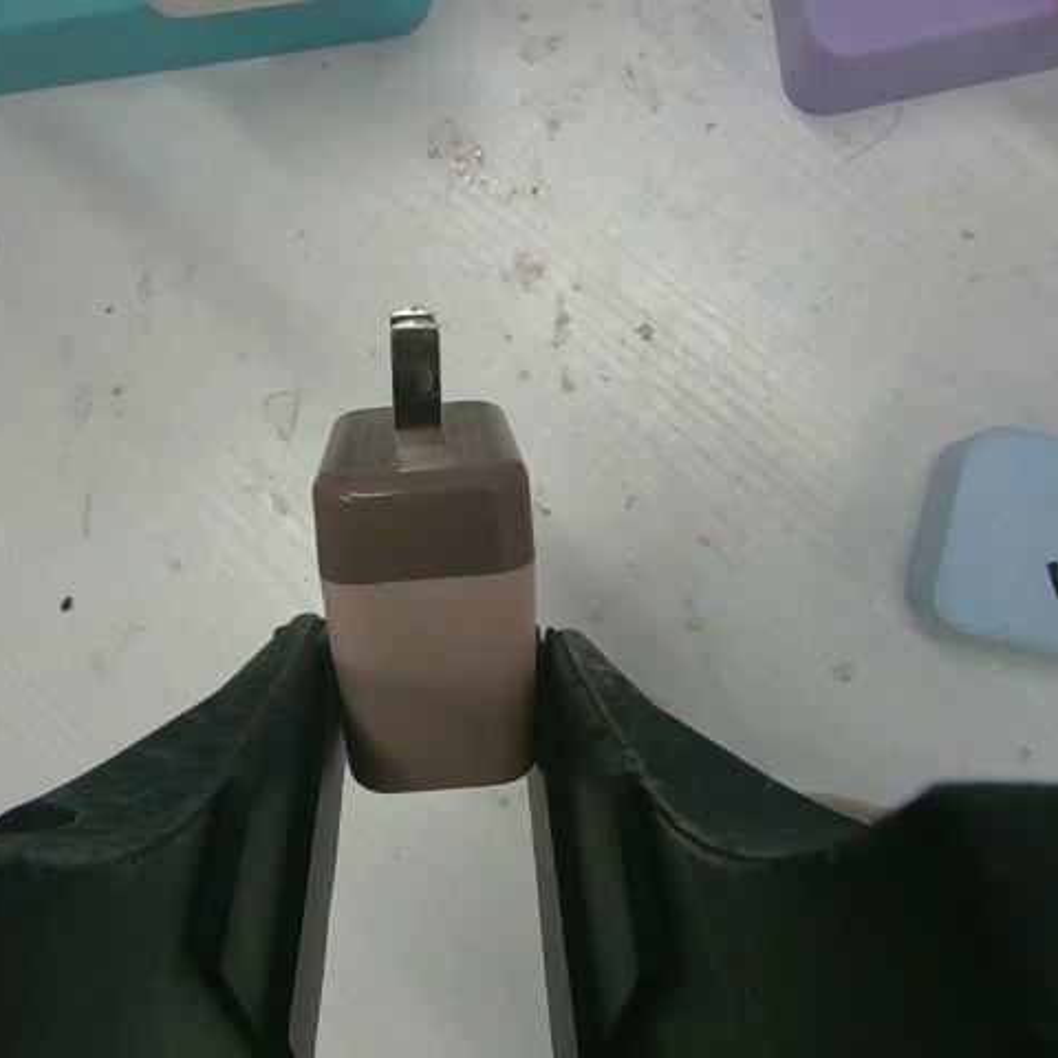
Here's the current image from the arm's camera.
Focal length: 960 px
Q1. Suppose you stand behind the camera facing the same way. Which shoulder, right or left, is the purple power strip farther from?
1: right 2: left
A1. 2: left

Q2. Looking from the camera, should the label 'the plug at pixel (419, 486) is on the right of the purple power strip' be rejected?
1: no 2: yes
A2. 2: yes

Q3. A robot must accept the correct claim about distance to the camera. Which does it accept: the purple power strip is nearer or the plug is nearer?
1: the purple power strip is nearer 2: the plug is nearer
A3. 2: the plug is nearer

